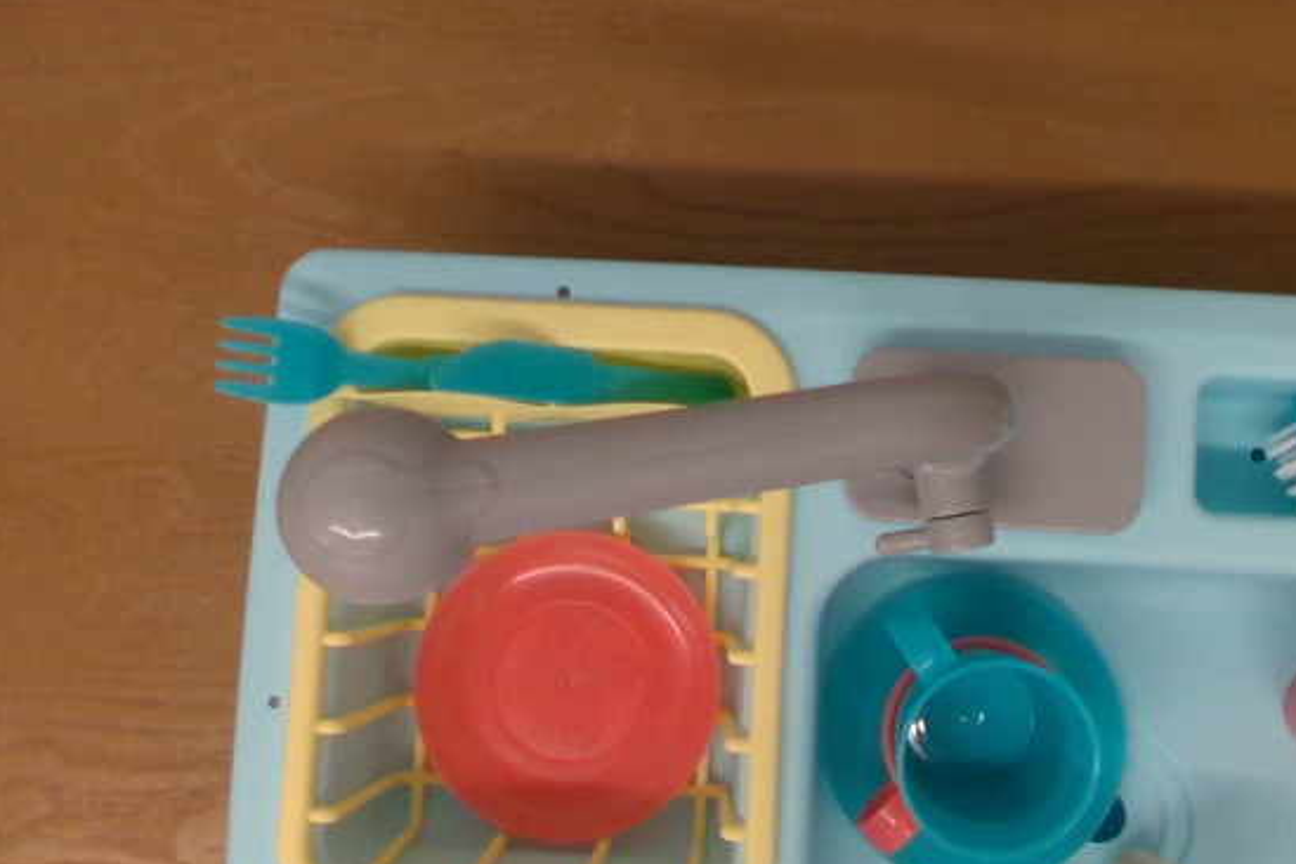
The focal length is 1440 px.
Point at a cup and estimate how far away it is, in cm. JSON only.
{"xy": [992, 742], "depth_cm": 45.1}
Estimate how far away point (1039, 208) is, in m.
0.526
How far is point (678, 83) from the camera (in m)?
0.532
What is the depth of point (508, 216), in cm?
53.1
